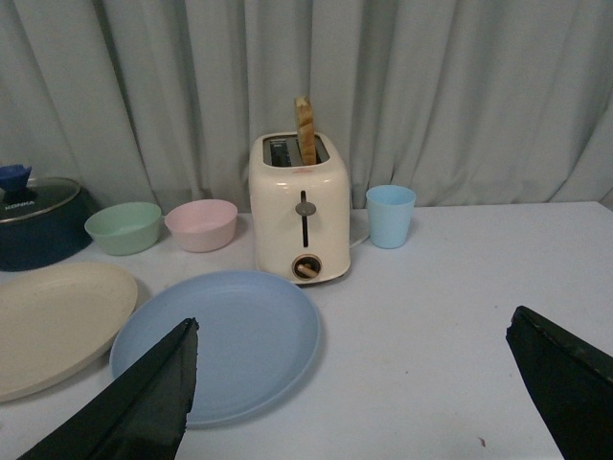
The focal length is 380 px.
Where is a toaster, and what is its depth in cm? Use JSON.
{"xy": [301, 203], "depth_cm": 45.7}
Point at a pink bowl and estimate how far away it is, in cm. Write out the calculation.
Location: (205, 216)
Endpoints: (167, 225), (235, 225)
Size in the image = 235 − 167 = 68 px
Real size ≈ 11.3 cm
Distance = focal length × real size / size in the image = 380 × 11.3 / 68 = 63.1 cm
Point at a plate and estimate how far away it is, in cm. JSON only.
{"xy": [261, 330], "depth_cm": 46.0}
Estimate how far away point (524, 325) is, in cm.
9.3
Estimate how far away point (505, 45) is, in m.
0.563
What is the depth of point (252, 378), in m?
0.398
